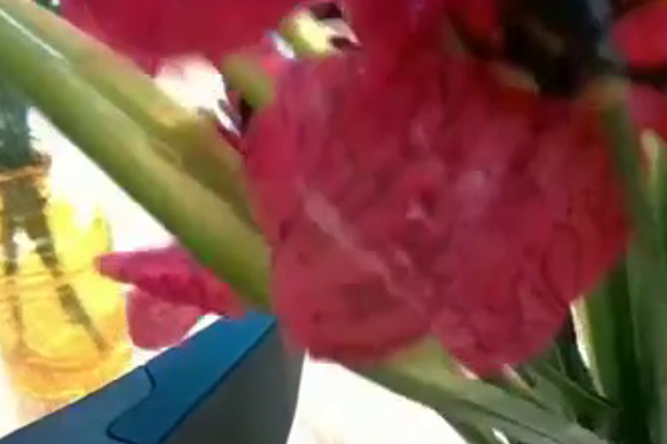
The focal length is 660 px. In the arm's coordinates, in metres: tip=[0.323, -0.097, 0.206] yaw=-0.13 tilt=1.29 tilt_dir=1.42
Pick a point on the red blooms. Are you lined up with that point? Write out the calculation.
Red blooms: at (459, 193)
Going straight down, the gripper lands: below the image
Gap right in the image ≈ -0.012 m
Gap up in the image ≈ -0.024 m (measured in the arm's xy plane; from this camera angle, the point appears above the landing spot)
Image right, in the arm's axes = (cos(yaw), sin(yaw)) = (cos(-0.13), sin(-0.13)) = (0.992, -0.130)
Image up, in the arm's axes = (-sin(yaw), cos(yaw)) = (0.130, 0.992)
Move = gap right × image right + gap up × image up = -0.012 × (0.992, -0.130) + (-0.024) × (0.130, 0.992) = (-0.015, -0.022) m
New position = tip + move = (0.323, -0.097) + (-0.015, -0.022) = (0.308, -0.119) m
Length of the move = √((-0.015)² + (-0.022)²) = 0.027 m
Lined up (within 0.02 m)? 0.027 ≥ 0.02, so no
